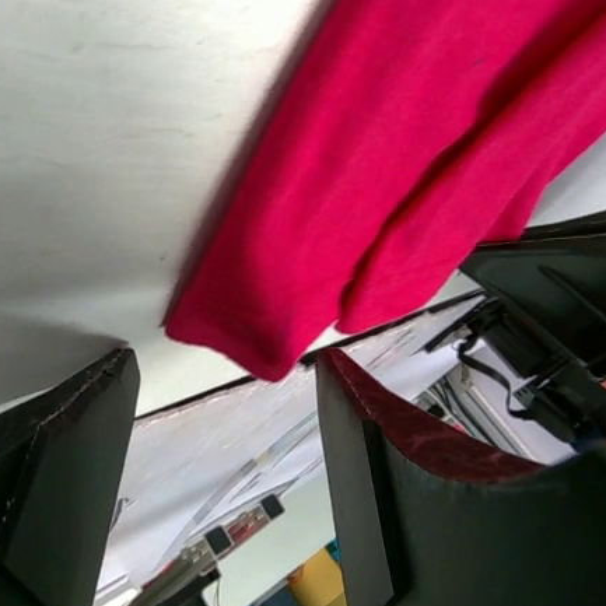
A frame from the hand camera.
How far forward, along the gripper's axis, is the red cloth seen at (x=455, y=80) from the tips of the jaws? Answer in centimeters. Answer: 3.5
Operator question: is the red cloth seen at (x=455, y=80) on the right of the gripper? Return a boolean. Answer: true
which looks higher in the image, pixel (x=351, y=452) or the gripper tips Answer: the gripper tips
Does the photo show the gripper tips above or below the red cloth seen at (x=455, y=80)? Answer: below
